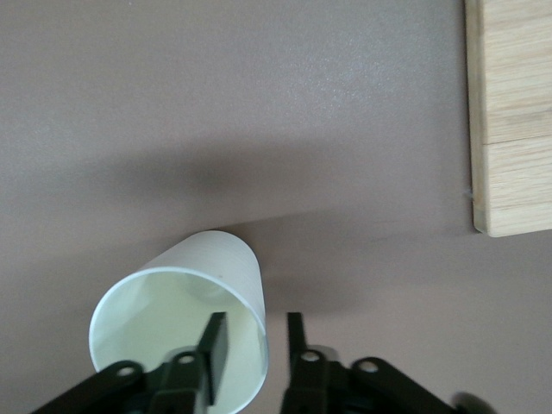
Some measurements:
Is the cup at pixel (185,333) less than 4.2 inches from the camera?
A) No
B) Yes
A)

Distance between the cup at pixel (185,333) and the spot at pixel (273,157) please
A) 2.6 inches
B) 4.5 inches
B)

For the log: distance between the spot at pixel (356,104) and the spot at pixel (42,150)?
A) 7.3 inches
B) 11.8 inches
A)

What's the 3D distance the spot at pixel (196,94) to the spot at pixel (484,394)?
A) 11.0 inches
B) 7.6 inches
A)

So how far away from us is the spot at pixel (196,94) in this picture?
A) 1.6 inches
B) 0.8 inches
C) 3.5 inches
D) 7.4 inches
D)

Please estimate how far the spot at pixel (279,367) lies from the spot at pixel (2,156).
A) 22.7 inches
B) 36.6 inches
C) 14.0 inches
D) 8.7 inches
D)

